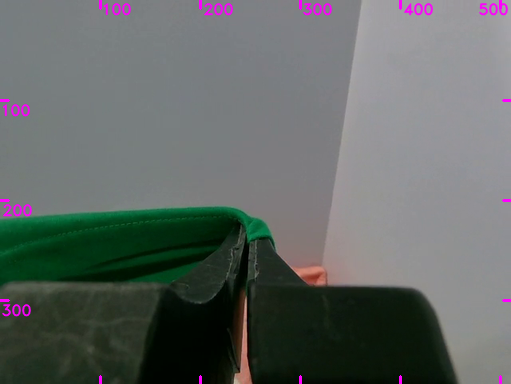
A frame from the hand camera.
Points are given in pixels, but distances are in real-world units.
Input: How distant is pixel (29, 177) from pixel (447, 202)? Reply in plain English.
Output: The direct distance between pixel (447, 202) and pixel (29, 177) works out to 80.1 centimeters.
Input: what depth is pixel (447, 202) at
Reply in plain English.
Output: Seen from the camera, pixel (447, 202) lies at a depth of 38.9 centimeters.
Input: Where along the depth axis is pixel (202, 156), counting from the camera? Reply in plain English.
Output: The distance from the camera to pixel (202, 156) comes out to 70.8 centimeters.
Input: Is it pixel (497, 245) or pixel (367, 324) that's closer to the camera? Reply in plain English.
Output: In the depth comparison of pixel (497, 245) and pixel (367, 324), the closer one is pixel (367, 324).
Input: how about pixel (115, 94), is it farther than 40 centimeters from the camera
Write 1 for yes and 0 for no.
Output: 1
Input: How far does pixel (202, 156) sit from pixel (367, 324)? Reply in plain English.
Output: The distance separating pixel (367, 324) and pixel (202, 156) is roughly 69.9 centimeters.
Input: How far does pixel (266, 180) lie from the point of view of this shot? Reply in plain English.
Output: From the viewpoint of this photo, pixel (266, 180) is 75.6 centimeters away.
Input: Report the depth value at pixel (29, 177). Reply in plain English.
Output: Looking through the camera, pixel (29, 177) is about 68.4 centimeters away.
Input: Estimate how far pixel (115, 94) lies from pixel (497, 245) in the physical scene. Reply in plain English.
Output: The estimated distance from pixel (115, 94) to pixel (497, 245) is 66.5 centimeters.
